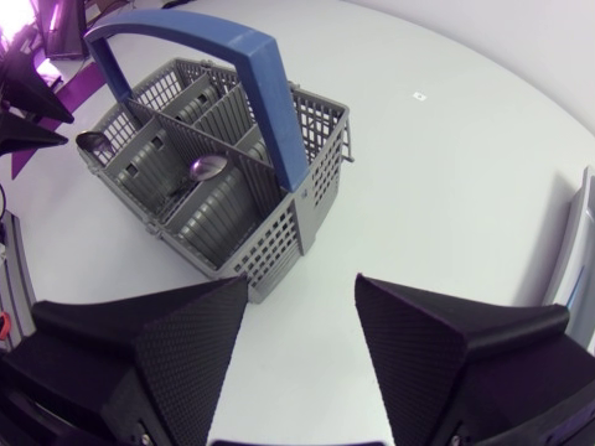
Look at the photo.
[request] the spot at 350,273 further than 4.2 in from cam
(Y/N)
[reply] Y
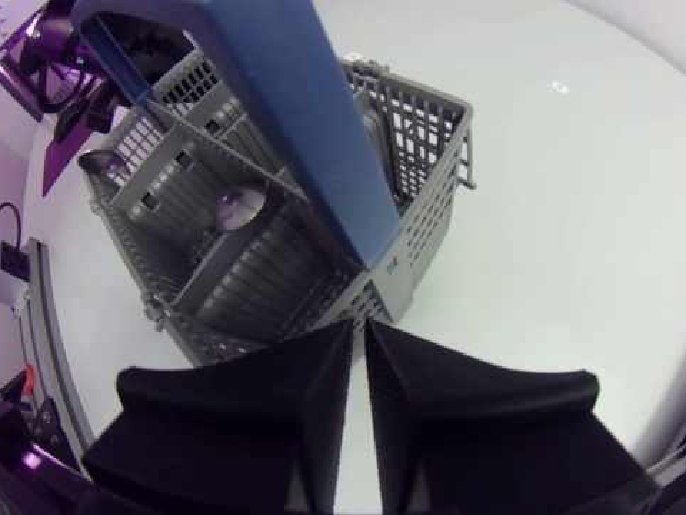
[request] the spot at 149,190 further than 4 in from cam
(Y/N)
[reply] Y
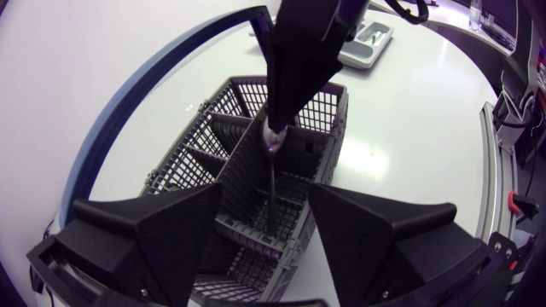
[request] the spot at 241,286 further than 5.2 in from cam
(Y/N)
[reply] Y
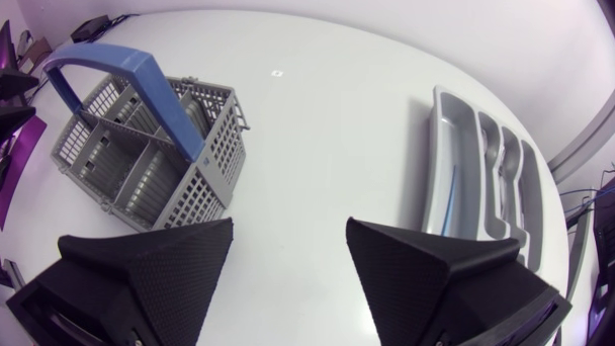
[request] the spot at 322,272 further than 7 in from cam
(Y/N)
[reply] Y
